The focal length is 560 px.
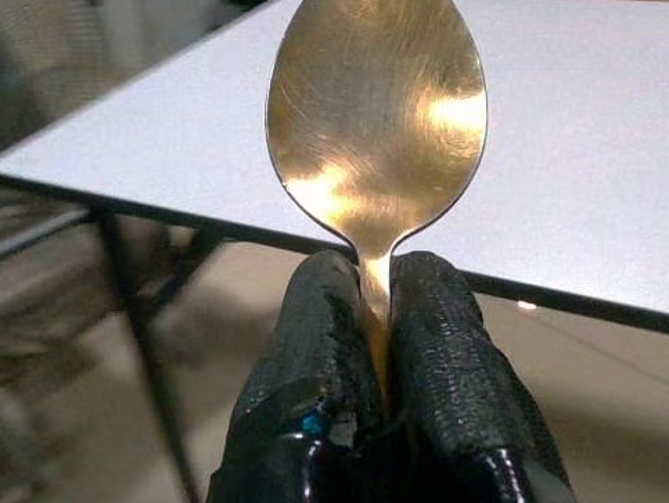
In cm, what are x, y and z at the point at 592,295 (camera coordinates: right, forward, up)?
(13.6, 30.2, -2.3)

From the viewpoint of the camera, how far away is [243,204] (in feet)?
1.315

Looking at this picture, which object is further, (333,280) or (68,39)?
(68,39)

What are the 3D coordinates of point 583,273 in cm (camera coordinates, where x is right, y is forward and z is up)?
(13.8, 31.7, -1.2)

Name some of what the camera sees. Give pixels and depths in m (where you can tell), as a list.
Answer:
- spoon [376, 100]: 0.112 m
- table [603, 143]

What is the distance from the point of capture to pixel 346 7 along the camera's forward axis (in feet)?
0.374

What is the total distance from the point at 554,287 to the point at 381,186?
0.229 m

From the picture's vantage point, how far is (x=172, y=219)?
408 millimetres

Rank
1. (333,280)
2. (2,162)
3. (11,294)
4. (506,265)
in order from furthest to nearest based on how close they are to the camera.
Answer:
(11,294) > (2,162) > (506,265) > (333,280)

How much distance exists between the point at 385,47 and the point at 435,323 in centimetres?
6.3

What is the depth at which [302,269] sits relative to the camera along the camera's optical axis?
95 mm

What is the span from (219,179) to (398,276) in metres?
0.354

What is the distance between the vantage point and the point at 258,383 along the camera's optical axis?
6.5 cm

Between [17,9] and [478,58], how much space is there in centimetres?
80.0

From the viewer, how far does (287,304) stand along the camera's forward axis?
0.272 feet

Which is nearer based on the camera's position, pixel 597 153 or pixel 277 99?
pixel 277 99

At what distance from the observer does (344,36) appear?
0.114 m

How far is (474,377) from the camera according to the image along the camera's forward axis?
0.064 meters
